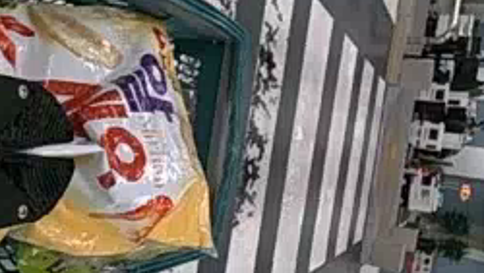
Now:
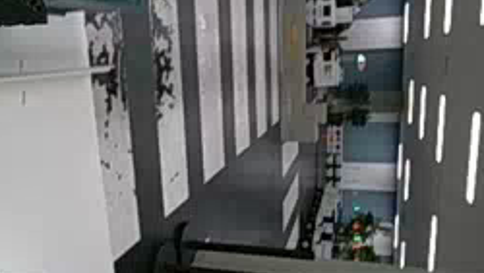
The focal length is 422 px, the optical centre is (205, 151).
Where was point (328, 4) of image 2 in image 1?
[435, 128]
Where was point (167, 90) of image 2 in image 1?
[249, 198]
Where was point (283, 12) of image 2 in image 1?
[386, 129]
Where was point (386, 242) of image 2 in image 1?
out of view
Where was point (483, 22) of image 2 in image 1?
out of view
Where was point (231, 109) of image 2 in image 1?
[312, 223]
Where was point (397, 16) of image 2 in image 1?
out of view
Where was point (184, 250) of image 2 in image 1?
out of view
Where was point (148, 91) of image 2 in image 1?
[229, 197]
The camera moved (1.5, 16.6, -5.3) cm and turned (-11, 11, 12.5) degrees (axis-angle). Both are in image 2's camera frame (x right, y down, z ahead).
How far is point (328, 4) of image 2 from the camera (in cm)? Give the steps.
Same point in image 1: (435, 128)
Lens distortion: small
With the camera's turn undone = (435, 128) rotated by (11, -11, -12.5) degrees = (327, 11)
Shift in y = 11 - 4 = 7 px, too small to triangulate
Depth by eye: about 851.0 cm
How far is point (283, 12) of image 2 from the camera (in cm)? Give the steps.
Same point in image 1: (386, 129)
Lens distortion: small
With the camera's turn undone = (386, 129) rotated by (11, -11, -12.5) degrees = (284, 20)
Shift in y = 20 - 12 = 8 px, too small to triangulate
Depth by eye: about 660.4 cm
